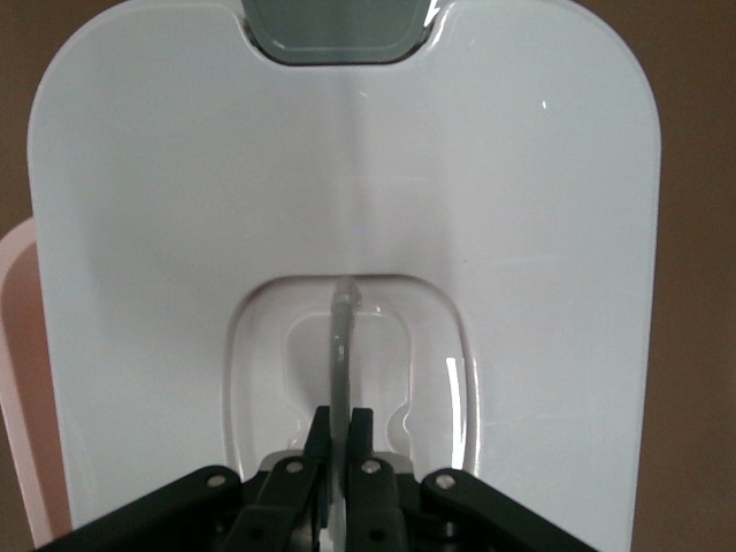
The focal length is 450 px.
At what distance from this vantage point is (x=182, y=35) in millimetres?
145

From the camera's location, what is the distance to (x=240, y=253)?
0.16 meters

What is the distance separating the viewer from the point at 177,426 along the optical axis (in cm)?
17.0

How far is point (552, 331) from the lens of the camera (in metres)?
0.16

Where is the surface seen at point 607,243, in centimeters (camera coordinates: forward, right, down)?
(15.6, 8.3, -1.3)

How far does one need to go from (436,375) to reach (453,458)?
0.113 feet

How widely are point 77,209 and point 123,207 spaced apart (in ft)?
0.05

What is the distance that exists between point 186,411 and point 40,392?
137 millimetres

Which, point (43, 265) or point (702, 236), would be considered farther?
point (702, 236)

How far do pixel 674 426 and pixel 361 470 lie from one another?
42.8 cm

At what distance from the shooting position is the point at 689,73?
0.37 metres

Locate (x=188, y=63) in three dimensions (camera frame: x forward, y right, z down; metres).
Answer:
(0.146, -0.061, -0.072)

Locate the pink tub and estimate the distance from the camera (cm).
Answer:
(17,346), 23.8 cm

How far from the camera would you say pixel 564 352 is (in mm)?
161

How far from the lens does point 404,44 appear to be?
144 millimetres

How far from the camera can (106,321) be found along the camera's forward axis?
6.41 inches

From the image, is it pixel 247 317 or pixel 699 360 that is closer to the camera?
pixel 247 317

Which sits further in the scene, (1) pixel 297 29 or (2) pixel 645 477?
(2) pixel 645 477
